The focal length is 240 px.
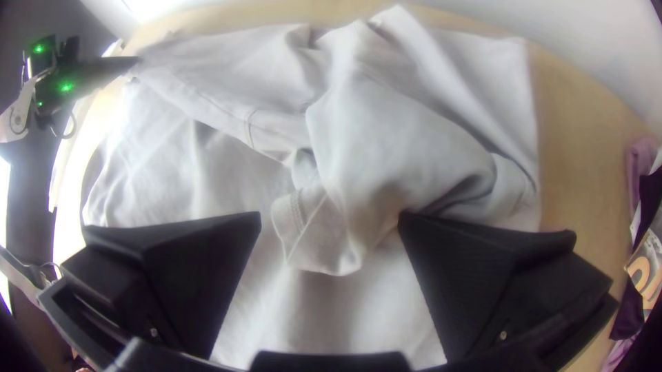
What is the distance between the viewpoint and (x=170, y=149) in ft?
0.693

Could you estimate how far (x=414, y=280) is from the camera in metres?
0.134

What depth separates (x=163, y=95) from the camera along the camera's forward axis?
0.212 metres

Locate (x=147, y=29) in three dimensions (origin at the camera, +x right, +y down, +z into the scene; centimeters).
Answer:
(-44.4, -31.0, 37.7)

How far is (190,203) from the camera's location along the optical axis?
175 millimetres

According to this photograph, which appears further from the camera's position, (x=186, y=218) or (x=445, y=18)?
(x=445, y=18)

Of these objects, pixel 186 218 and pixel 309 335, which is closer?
pixel 309 335

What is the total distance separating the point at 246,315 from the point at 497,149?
0.199m

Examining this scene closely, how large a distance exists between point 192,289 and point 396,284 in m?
0.125

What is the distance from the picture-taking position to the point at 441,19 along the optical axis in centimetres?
20.5

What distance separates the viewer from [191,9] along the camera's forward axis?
1.097ft

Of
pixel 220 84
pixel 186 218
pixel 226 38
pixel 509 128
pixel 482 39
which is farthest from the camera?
pixel 226 38

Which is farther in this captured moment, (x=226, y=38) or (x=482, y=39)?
(x=226, y=38)

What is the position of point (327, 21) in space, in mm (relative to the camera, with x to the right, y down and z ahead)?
(-4, -150, 230)

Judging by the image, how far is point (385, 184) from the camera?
0.327 ft

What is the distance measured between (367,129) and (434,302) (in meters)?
0.085

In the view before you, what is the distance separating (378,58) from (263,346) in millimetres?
223

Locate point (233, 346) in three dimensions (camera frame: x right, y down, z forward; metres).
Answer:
(-0.079, 0.152, 0.133)

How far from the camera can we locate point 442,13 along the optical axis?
209mm

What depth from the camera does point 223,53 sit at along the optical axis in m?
0.248

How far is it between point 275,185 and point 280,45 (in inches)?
5.21

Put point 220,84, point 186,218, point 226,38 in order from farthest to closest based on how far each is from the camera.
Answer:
point 226,38
point 220,84
point 186,218

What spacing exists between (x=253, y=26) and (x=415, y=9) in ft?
0.647
